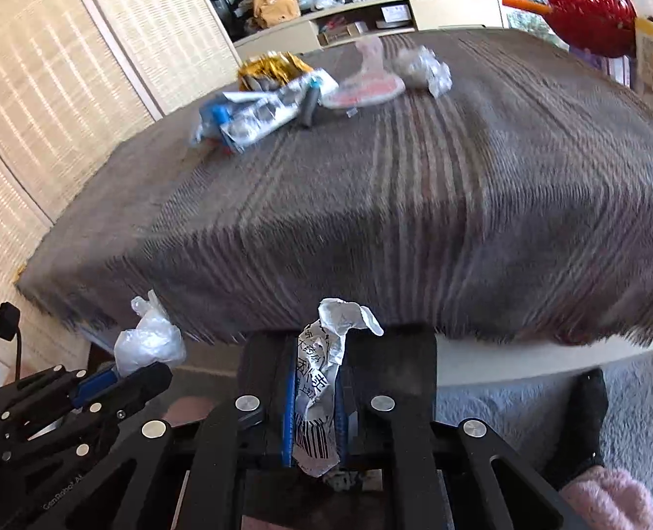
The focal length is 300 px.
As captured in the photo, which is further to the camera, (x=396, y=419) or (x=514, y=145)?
(x=514, y=145)

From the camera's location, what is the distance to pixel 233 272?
19.4 cm

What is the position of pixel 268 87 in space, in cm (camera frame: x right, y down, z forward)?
(-5.2, -16.6, 24.4)

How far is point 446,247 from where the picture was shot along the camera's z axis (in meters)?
0.150

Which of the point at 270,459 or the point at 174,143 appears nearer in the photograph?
the point at 270,459

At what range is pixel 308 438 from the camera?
0.092m

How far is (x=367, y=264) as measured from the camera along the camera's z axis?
6.70 inches

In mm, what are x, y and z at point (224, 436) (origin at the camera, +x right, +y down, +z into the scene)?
(-24, 42, 62)

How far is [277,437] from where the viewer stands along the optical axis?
67 mm

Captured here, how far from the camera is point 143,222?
22.5cm

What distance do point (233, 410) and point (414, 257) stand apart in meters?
0.123

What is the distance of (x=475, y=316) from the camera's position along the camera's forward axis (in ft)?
0.705

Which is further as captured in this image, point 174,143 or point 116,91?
point 116,91

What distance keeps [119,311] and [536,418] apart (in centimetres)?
59.9

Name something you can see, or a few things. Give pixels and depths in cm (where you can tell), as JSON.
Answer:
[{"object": "barcode", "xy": [314, 438], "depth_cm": 9.2}, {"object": "woven screen", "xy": [14, 96]}, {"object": "pink packet", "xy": [366, 87], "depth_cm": 21.1}, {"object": "black sock", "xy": [584, 420]}, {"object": "gold wrapper", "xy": [271, 66], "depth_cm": 23.1}]

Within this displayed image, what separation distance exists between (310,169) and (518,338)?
235 millimetres

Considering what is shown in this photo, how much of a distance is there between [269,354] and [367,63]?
0.978 feet

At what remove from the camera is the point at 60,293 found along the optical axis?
29.7 cm
